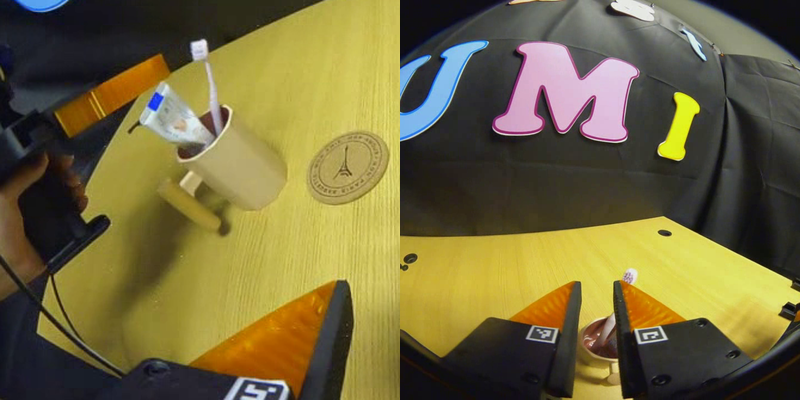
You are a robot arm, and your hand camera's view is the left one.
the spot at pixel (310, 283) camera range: 31.0 cm
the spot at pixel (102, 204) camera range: 76.9 cm
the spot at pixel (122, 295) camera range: 53.3 cm
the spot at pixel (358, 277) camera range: 27.7 cm
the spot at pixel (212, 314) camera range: 38.1 cm
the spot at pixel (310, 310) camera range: 13.6 cm
